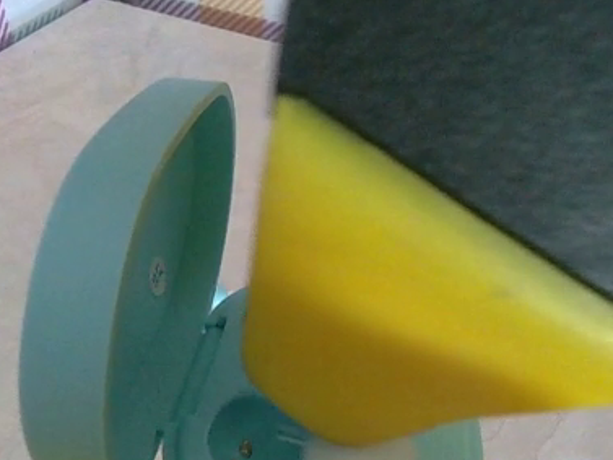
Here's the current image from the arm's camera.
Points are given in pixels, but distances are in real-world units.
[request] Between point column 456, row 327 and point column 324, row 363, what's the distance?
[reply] I get 0.015 meters.
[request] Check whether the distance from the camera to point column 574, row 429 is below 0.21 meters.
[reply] nope
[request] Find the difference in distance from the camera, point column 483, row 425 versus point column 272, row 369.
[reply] Approximately 0.306 meters.
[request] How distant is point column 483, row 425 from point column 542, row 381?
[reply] Approximately 0.349 meters.
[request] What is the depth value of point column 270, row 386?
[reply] Its depth is about 0.063 meters.
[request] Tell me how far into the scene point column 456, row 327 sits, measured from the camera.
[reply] I'd say 0.044 meters.
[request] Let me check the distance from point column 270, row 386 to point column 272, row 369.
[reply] I get 0.004 meters.
